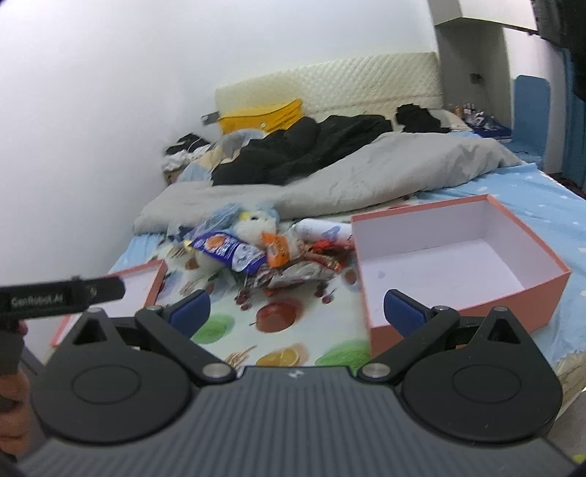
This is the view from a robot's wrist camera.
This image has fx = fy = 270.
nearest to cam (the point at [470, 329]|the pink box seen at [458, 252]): the point at [470, 329]
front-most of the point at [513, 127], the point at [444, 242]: the point at [444, 242]
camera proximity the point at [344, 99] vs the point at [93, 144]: the point at [93, 144]
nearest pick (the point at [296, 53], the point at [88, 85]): the point at [88, 85]
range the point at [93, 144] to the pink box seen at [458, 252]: 68.5 in
